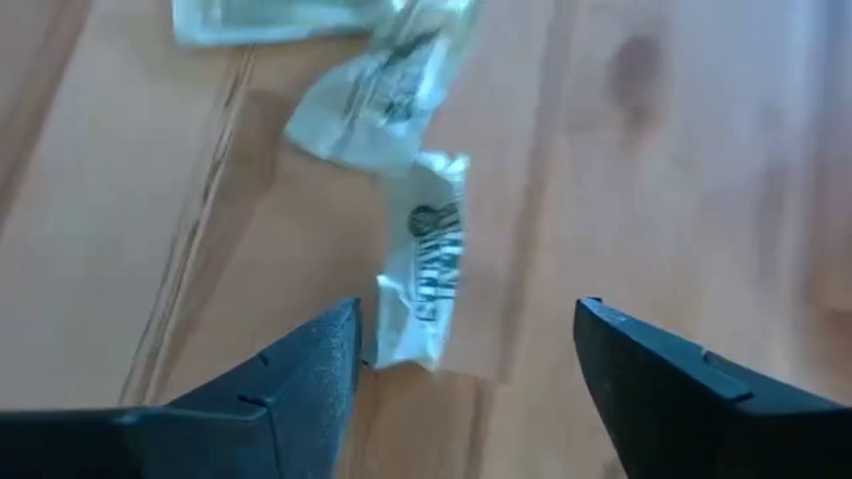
Input: How far should the end effector advance along its axis to be level with the packet near (424, 193)? No need to be exact. Answer in a sentence.
Output: The fingertips would draw even with the packet near (424, 193) after a forward move of 0.02m.
Input: How far vertically does the packet near (424, 193) sit from the gripper's forward line, in the gripper's own frame? No need to be exact. Answer in a sentence.
Output: In the gripper frame, the vertical correction needed to align with the packet near (424, 193) is 0.03m up.
Input: Right or left: which way to slide the gripper toward the packet near (424, 193)? Answer in a sentence.
Output: For alignment with the packet near (424, 193), the direction of travel is left.
